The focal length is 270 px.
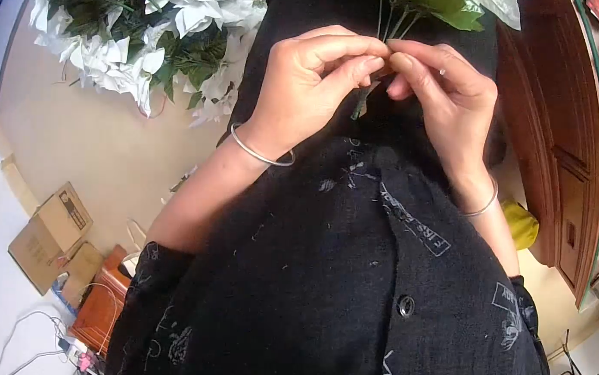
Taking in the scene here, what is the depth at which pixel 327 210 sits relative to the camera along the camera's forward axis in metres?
0.17

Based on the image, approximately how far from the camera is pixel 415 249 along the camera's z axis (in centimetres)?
14.6

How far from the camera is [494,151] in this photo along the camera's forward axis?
608mm

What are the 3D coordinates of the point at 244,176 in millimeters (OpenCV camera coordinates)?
(-49, -10, 233)

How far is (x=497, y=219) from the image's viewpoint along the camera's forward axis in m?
0.22

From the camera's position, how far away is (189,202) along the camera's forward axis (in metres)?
0.24

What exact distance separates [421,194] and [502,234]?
0.14m

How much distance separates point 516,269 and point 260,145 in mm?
336

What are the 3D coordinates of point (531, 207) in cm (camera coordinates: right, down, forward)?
(61.6, 3.8, 50.4)

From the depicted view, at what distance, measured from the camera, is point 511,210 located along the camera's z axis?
0.50 m

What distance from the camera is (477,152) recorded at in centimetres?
18.9

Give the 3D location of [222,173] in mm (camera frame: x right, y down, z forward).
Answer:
(-68, -13, 229)

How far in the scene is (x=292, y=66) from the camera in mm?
172

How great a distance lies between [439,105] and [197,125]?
663mm

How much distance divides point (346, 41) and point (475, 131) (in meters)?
0.12

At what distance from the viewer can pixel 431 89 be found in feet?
0.59
